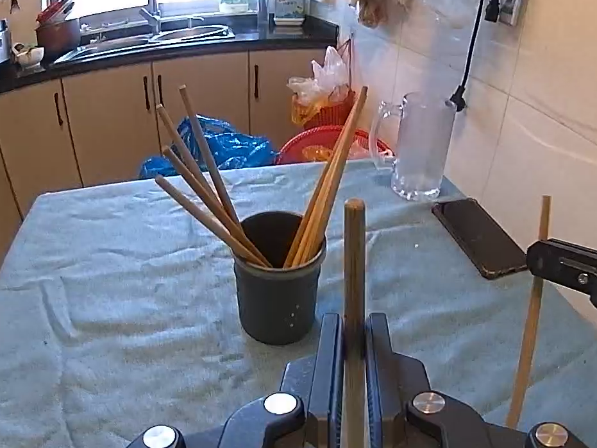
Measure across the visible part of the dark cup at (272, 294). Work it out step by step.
True size ≈ 12.4 cm
Edges: (265, 343), (286, 211)
Apparent size = √((286 − 265)² + (343 − 211)²) = 134 px
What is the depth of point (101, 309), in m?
0.353
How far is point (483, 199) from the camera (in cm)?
78.4
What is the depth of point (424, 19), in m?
0.861
